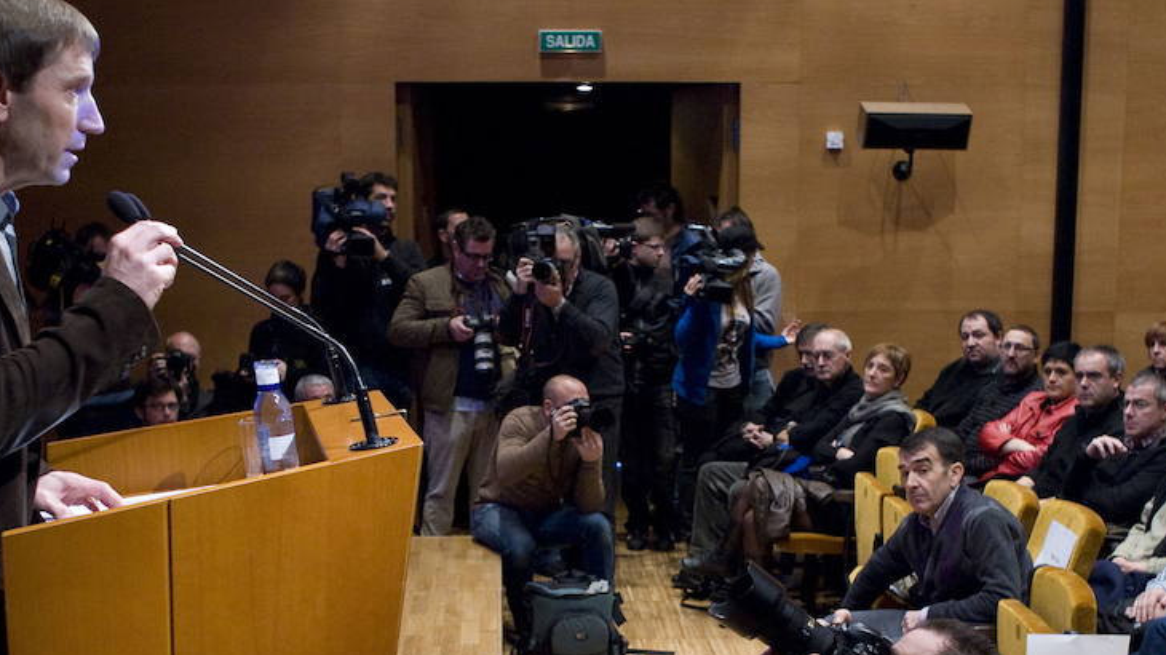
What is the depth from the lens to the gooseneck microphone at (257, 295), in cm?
203.5
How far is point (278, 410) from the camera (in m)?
2.340
